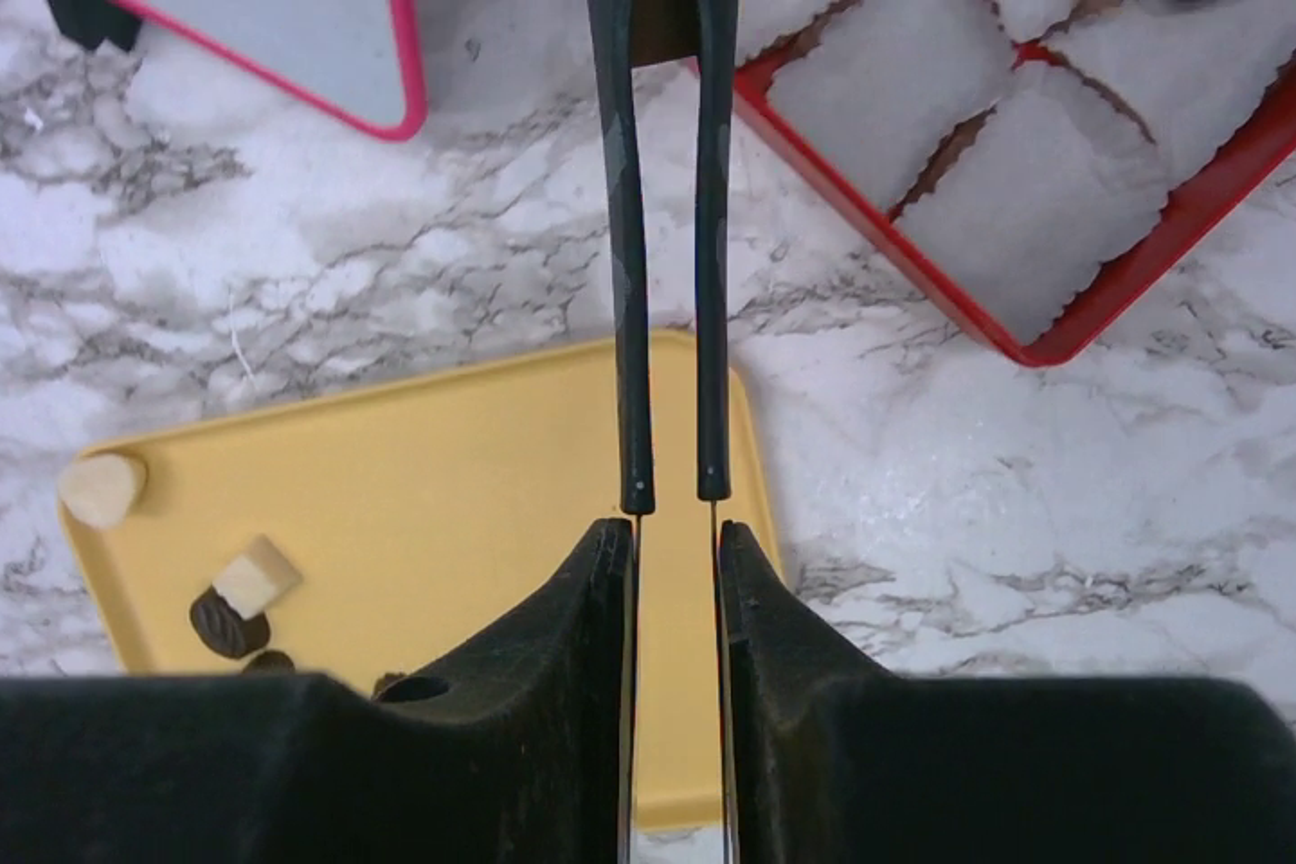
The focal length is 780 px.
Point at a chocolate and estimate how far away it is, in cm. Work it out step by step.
Position in the image: (233, 638)
Opposite edges: (192, 608), (263, 646)
Span in the image = sqrt((263 - 192)^2 + (646 - 608)^2) = 81 px
Real span: about 3.4 cm
Depth = focal length * real span / span in the image = 780 * 3.4 / 81 = 32.7 cm
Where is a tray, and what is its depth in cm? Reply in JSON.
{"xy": [423, 485], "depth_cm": 33.1}
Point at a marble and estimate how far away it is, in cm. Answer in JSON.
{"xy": [1170, 504], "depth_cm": 30.8}
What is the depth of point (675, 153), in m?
0.292
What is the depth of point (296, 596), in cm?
35.0
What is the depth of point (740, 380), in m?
0.310
